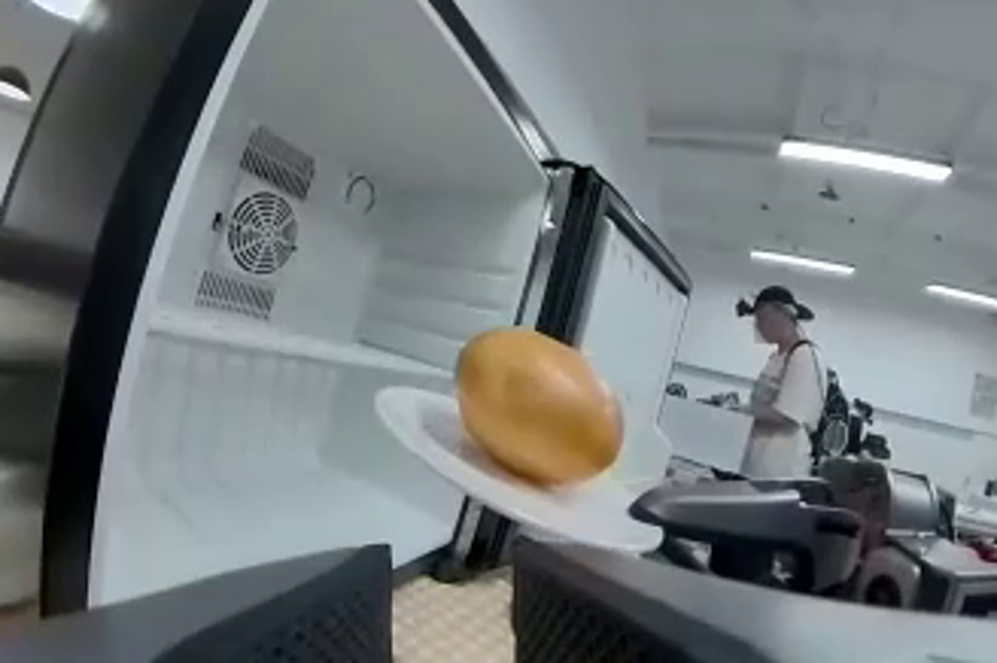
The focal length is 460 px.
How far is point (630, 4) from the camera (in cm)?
240.9
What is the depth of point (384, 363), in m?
0.388
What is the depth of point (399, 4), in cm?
25.1
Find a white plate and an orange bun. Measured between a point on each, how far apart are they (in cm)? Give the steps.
White plate: pixel (442, 445), depth ~ 20.0 cm
Orange bun: pixel (533, 409), depth ~ 20.3 cm
Gap across the image ~ 4.4 cm
Depth gap = 20.3 - 20.0 = 0.3 cm
Total distance = sqrt(gap across the image**2 + depth gap**2) = sqrt(4.4**2 + 0.3**2) = 4.4 cm
